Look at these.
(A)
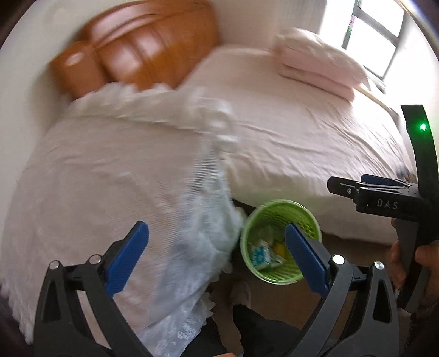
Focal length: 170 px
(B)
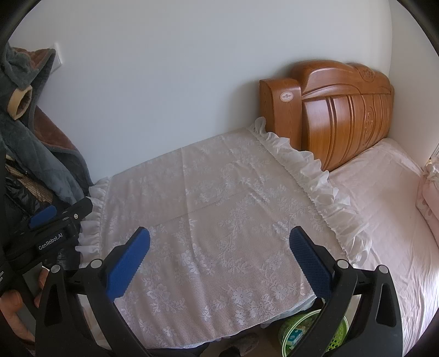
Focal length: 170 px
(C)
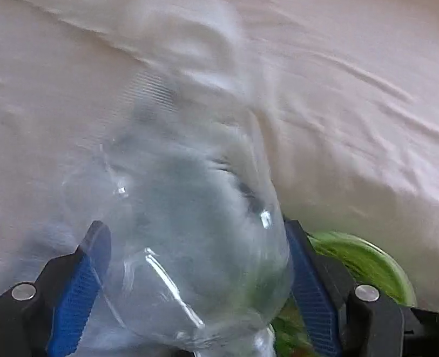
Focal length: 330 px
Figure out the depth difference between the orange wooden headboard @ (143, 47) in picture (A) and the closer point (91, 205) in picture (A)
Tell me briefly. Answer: Around 0.298 m deeper.
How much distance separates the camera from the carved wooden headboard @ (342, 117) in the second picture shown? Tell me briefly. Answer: The depth is 0.592 m.
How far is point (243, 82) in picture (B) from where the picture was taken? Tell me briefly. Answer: 0.517 m or so.
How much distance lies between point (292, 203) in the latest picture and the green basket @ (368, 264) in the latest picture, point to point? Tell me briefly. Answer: 0.174 m
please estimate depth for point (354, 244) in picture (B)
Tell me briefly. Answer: About 0.263 m from the camera.
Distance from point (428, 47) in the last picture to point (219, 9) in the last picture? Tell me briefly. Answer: Best guess: 0.614 m.
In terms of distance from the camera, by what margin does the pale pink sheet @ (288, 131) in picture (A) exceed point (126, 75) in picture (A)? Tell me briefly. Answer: 0.220 m farther.
